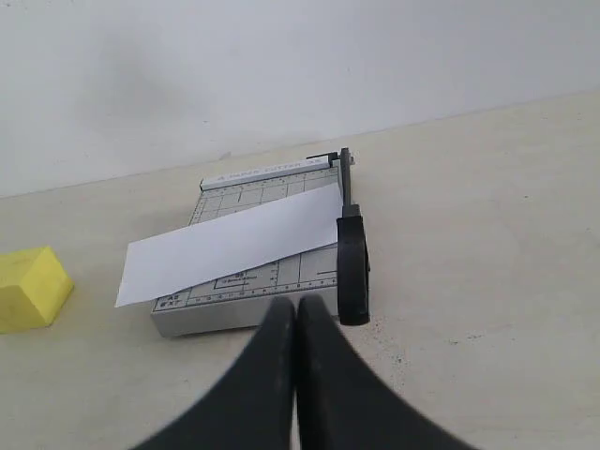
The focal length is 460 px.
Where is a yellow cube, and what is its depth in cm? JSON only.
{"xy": [31, 286], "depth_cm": 46.8}
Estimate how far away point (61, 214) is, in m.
0.693
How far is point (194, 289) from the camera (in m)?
0.415
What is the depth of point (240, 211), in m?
0.508
